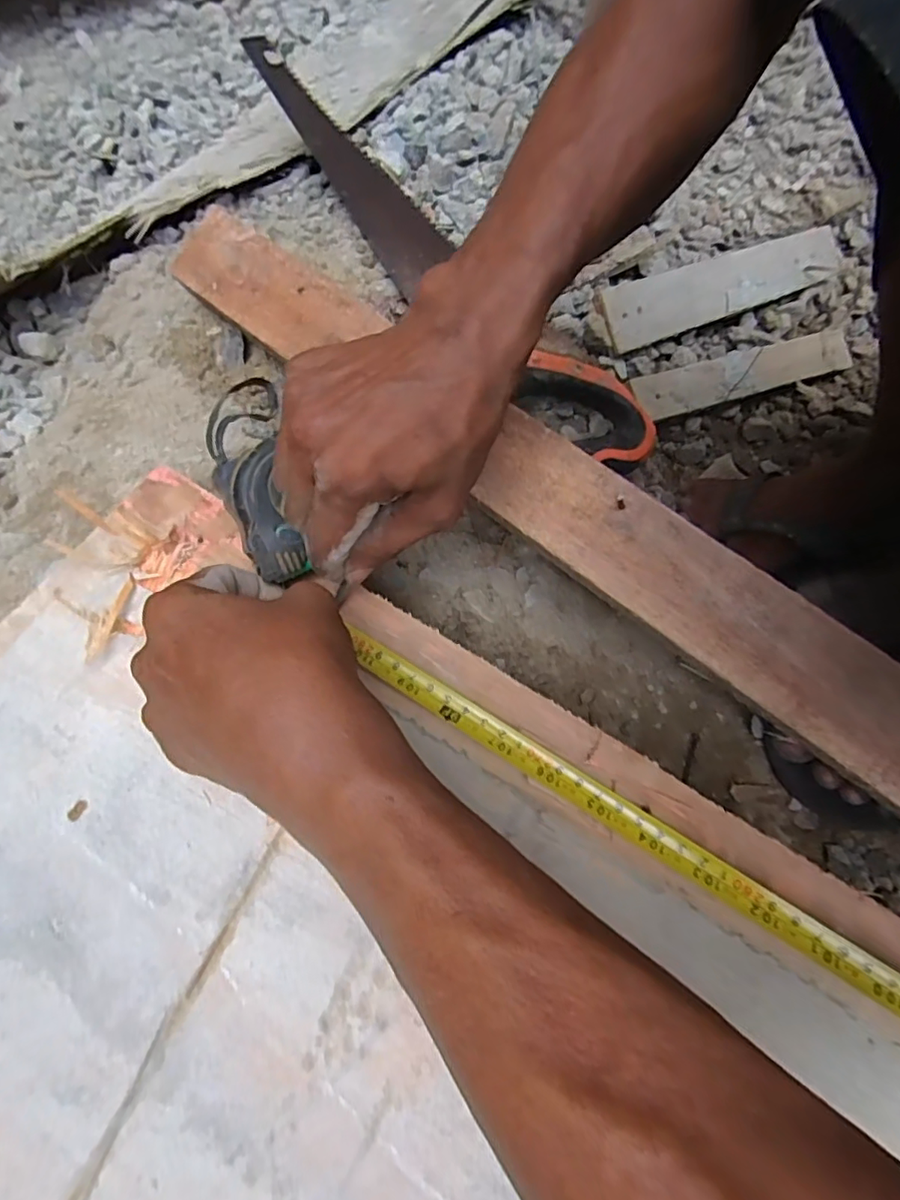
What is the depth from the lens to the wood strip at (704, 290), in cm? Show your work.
Edges: (603, 323), (836, 243)
True size across the line of sight ≈ 23.6 cm
Apparent size = √((836 - 603)² + (323 - 243)²) = 246 px
Focal length ≈ 560 px
Distance from the camera = focal length · true size / apparent size = 560 · 23.6 / 246 = 53.7 cm
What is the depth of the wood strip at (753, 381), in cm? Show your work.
Edges: (639, 402), (847, 346)
True size across the line of sight ≈ 20.2 cm
Apparent size = √((847 - 639)² + (402 - 346)²) = 215 px
Distance from the camera = focal length · true size / apparent size = 560 · 20.2 / 215 = 52.6 cm
